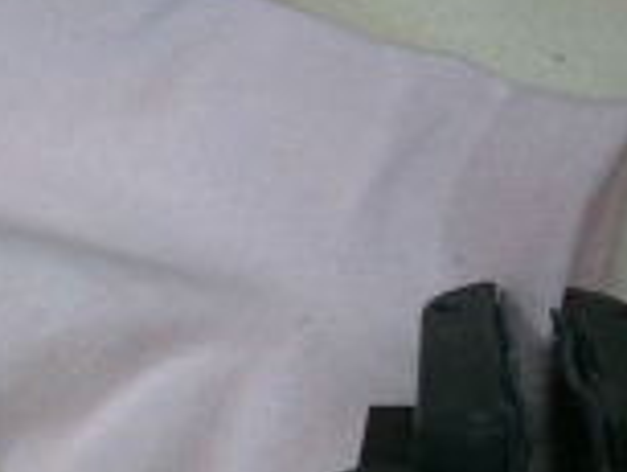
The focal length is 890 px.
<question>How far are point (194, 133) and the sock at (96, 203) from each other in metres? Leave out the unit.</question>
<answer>0.014</answer>
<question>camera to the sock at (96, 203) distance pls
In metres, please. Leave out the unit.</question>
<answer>0.112</answer>
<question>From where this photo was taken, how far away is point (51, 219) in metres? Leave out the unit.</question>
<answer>0.112</answer>
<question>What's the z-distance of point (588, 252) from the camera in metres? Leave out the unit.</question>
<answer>0.098</answer>
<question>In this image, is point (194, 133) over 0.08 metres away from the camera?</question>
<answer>yes</answer>
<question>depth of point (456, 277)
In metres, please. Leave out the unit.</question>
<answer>0.096</answer>
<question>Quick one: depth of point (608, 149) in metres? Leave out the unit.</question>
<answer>0.108</answer>
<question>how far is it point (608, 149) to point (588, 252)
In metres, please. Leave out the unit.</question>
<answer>0.017</answer>
